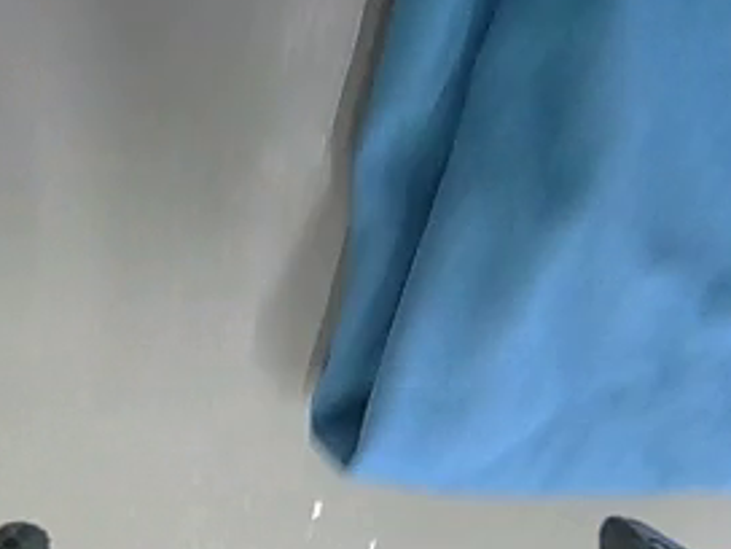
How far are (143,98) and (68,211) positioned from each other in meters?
0.024

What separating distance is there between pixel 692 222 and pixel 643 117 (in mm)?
25

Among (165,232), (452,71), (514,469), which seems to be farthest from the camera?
(514,469)

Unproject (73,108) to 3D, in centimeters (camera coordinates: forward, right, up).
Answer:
(17.5, -4.8, 2.7)

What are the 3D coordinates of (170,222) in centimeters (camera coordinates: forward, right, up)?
(19.0, -3.5, 0.9)

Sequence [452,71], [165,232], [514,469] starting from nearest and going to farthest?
[452,71], [165,232], [514,469]

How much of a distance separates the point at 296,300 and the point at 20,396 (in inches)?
2.24

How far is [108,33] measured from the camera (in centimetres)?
17.1

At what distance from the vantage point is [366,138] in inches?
6.92

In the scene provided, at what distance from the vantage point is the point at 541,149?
0.573 ft

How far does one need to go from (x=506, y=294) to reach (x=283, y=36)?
2.34 inches

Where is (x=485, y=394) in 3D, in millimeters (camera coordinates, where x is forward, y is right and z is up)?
(202, 23, -23)

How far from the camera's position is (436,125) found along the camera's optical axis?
17.3cm

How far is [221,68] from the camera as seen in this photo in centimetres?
17.9

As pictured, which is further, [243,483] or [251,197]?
[243,483]

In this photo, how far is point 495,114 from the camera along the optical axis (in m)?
0.168

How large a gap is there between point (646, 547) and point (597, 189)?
7.2 cm

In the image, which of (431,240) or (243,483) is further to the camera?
(243,483)

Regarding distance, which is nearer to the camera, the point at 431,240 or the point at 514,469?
the point at 431,240

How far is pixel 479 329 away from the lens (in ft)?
0.641

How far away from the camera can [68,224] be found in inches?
7.27

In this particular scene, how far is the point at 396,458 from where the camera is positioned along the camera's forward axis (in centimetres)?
20.1

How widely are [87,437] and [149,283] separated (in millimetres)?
37
